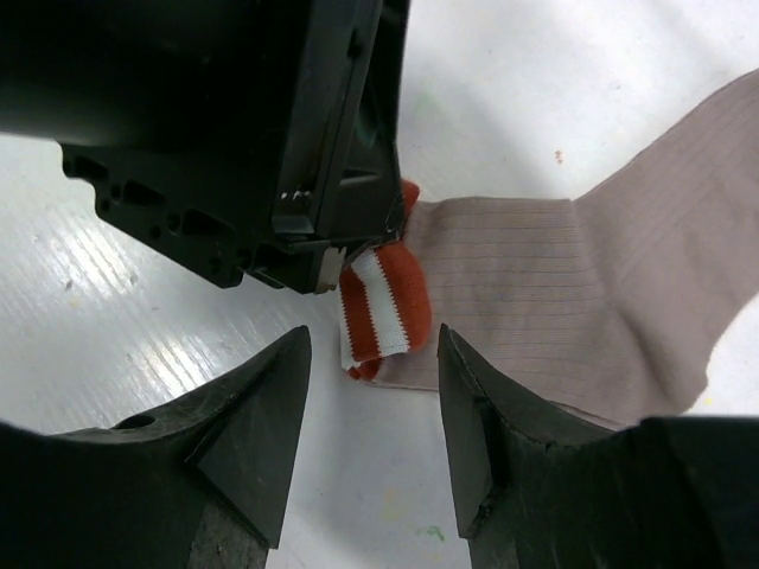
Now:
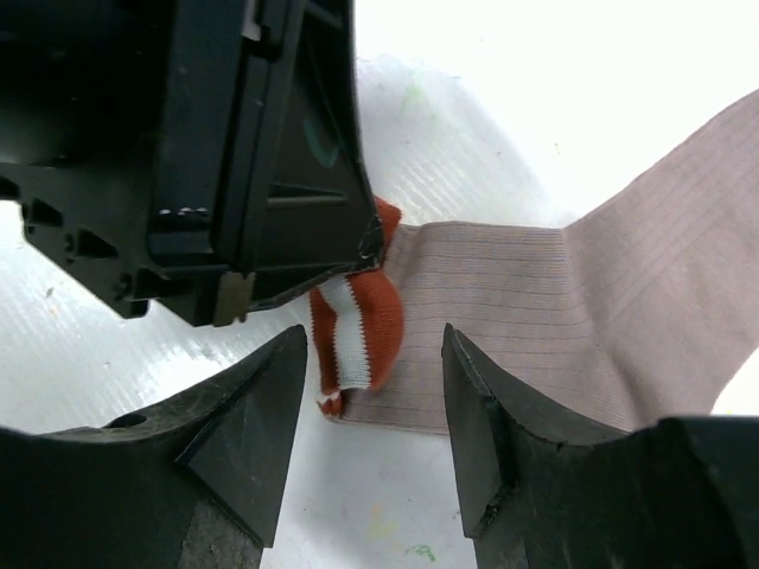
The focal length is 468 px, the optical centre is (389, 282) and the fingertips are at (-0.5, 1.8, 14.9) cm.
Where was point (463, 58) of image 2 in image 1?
[471, 66]
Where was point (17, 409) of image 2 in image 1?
[37, 399]
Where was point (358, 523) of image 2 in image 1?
[373, 504]
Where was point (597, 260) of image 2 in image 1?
[604, 228]
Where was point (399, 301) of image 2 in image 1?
[420, 271]
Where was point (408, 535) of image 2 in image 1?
[420, 515]
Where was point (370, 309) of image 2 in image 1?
[396, 279]
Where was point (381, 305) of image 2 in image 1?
[405, 275]
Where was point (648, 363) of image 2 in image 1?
[652, 319]
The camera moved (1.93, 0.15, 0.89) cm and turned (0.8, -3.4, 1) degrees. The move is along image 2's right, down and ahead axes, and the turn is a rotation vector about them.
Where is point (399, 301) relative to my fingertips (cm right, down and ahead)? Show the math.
Same point in image 1: (420, 271)
Lens distortion: small
Corrected for the turn = (420, 271) rotated by (-0.8, 3.4, -1) degrees = (448, 277)
Disparity in x = 448 − 399 = 49 px
Pixels from centre = 448 − 389 = 59 px
Depth = (focal length × move right − pixels from centre × move ahead) / disparity = (468 × 1.93 − 59 × 0.89) / 49 = (903.24 − 52.51) / 49 = 850.73 / 49 = 17.4 cm
Right of the camera = (x − centre x) × depth / focal length = (399 − 389) × 17.4 / 468 = 0.4 cm
Down from the camera = (y − centre y) × depth / focal length = (301 − 282) × 17.4 / 468 = 0.7 cm
Offset = (right, down, depth) − fingertips = (0.4, 0.7, 17.4) − (-0.5, 1.8, 14.9) = (0.9, -1.1, 2.5) cm
Between the fingers? no
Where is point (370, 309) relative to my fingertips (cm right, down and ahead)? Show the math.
Same point in image 1: (396, 279)
Lens distortion: small
Corrected for the turn = (396, 279) rotated by (-0.8, 3.4, -1) degrees = (424, 285)
Disparity in x = 424 − 370 = 54 px
Pixels from centre = 424 − 389 = 35 px
Depth = (focal length × move right − pixels from centre × move ahead) / disparity = (468 × 1.93 − 35 × 0.89) / 54 = (903.24 − 31.15) / 54 = 872.09 / 54 = 16.1 cm
Right of the camera = (x − centre x) × depth / focal length = (370 − 389) × 16.1 / 468 = -0.7 cm
Down from the camera = (y − centre y) × depth / focal length = (309 − 282) × 16.1 / 468 = 0.9 cm
Offset = (right, down, depth) − fingertips = (-0.7, 0.9, 16.1) − (-0.5, 1.8, 14.9) = (-0.2, -0.9, 1.2) cm
Between the fingers? maybe
